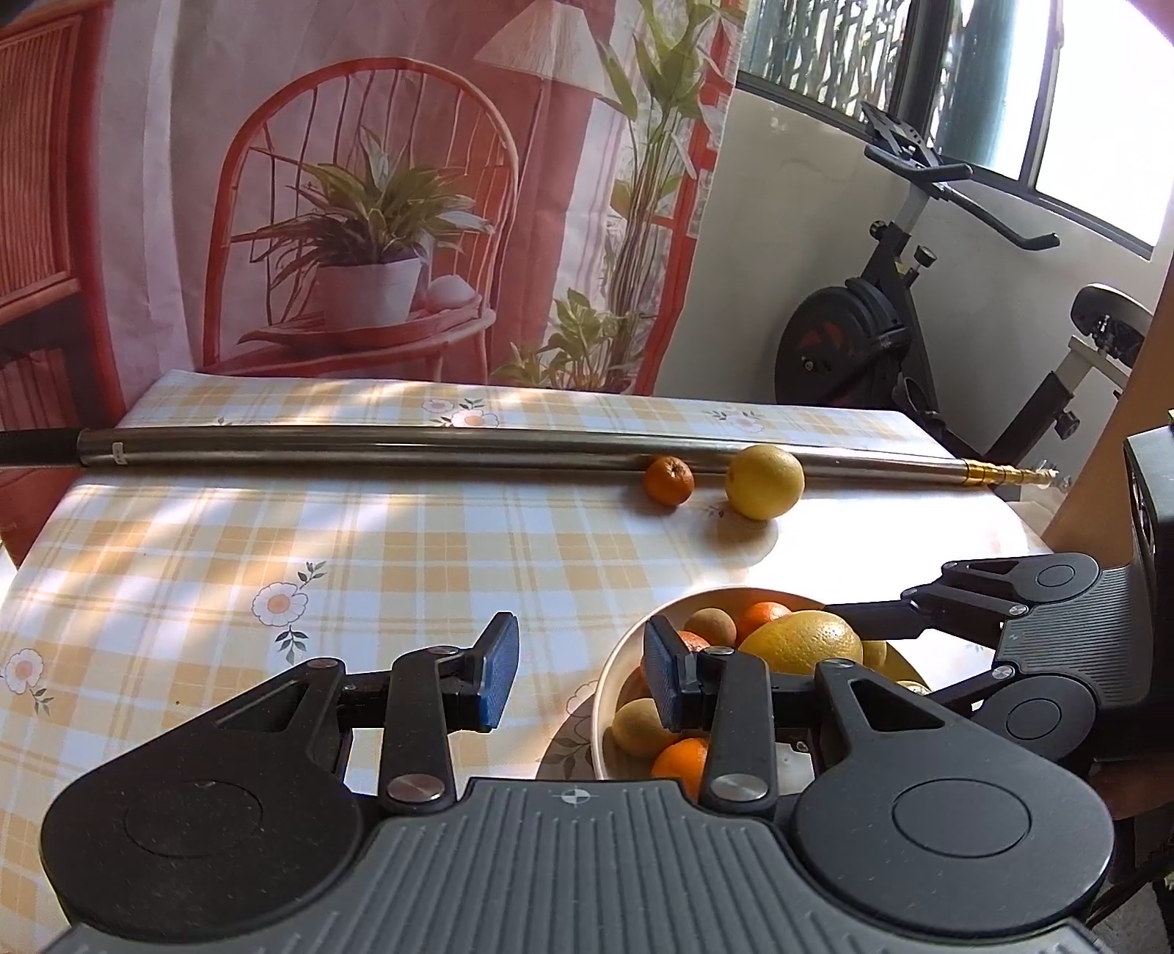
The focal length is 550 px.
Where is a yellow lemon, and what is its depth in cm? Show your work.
Pixel: (764, 478)
Endpoints: (764, 445), (764, 519)
Size in the image = 519 − 445 = 74 px
Real size ≈ 5.3 cm
Distance from the camera = focal length × real size / size in the image = 550 × 5.3 / 74 = 39.4 cm
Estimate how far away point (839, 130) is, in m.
1.19
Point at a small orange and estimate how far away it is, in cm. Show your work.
Pixel: (666, 478)
Endpoints: (650, 463), (686, 499)
Size in the image = √((686 − 650)² + (499 − 463)²) = 51 px
Real size ≈ 3.5 cm
Distance from the camera = focal length × real size / size in the image = 550 × 3.5 / 51 = 37.7 cm
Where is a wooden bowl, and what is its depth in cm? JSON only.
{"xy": [621, 684], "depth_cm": 23.8}
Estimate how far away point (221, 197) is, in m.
0.40
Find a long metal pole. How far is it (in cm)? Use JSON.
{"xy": [234, 445], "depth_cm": 32.0}
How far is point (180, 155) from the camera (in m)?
0.34
